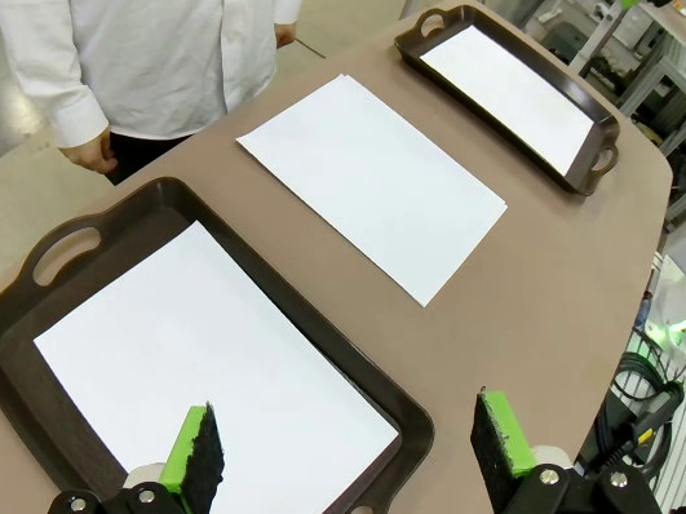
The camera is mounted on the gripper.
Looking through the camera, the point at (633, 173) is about 755 mm away.
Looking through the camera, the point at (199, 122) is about 688 mm away.
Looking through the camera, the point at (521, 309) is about 540 mm away.
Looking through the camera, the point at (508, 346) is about 511 mm away.
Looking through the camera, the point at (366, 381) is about 438 mm away.
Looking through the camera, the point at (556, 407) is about 490 mm away.
